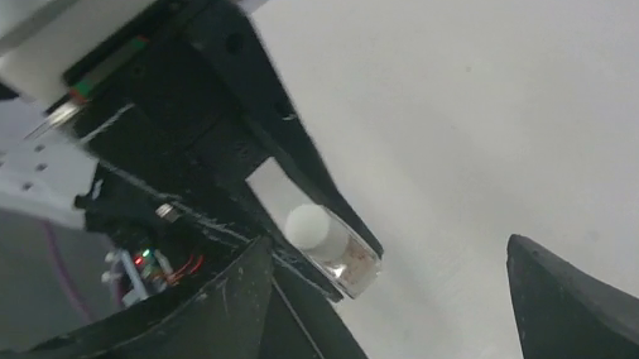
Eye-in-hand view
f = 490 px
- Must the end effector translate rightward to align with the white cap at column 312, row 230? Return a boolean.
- false
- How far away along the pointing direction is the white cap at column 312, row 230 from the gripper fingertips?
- Around 2.2 cm to go.
